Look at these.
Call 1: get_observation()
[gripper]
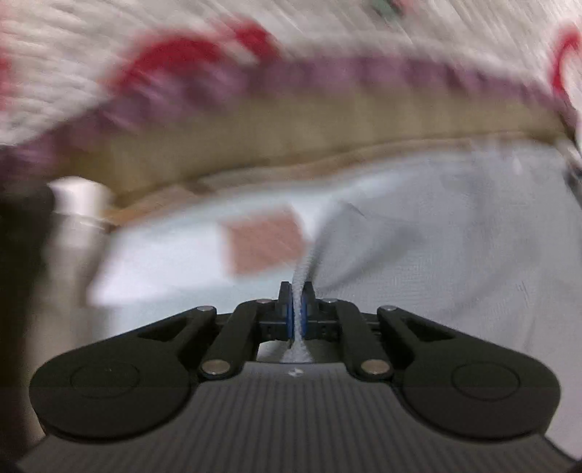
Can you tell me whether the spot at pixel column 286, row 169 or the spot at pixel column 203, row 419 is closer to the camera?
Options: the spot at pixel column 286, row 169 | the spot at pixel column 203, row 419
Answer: the spot at pixel column 203, row 419
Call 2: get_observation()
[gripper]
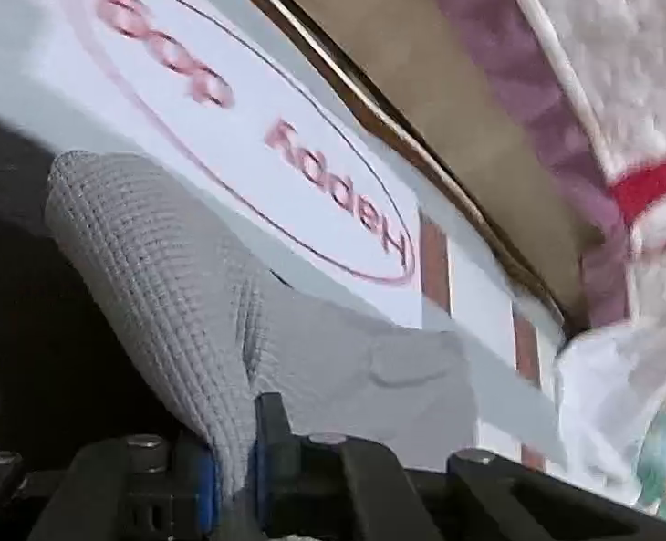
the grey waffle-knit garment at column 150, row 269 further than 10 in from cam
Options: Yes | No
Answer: No
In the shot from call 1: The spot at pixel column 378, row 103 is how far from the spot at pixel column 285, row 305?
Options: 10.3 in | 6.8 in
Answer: 10.3 in
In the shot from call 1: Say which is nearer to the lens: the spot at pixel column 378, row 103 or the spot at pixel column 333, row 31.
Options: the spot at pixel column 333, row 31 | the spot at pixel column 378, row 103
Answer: the spot at pixel column 333, row 31
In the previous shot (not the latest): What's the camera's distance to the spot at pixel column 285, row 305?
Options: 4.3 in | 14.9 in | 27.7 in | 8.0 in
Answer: 4.3 in
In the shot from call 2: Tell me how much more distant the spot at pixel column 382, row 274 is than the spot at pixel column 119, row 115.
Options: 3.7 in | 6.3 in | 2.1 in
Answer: 6.3 in
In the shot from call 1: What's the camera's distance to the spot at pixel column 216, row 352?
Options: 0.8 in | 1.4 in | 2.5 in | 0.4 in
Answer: 2.5 in
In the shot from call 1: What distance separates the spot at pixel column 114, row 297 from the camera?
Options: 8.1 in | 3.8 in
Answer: 8.1 in
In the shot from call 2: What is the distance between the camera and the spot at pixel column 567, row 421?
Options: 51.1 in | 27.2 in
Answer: 27.2 in
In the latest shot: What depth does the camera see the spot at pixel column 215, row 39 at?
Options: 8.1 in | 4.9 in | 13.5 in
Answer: 13.5 in
